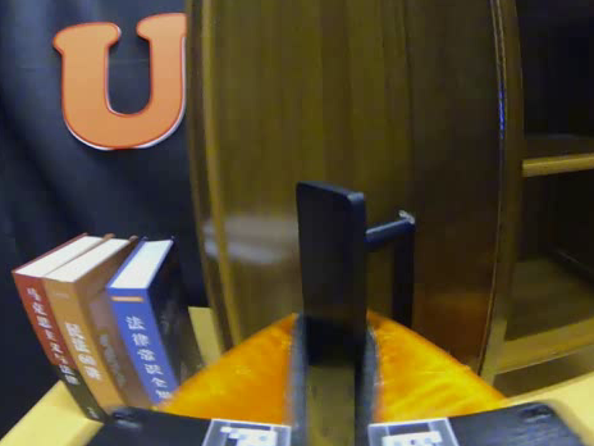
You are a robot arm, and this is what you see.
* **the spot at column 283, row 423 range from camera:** 8.3 centimeters
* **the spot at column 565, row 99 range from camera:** 53.7 centimeters
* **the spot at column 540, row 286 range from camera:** 56.6 centimeters
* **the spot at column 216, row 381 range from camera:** 10.5 centimeters
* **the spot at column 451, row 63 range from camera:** 11.4 centimeters
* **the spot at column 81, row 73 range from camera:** 68.8 centimeters
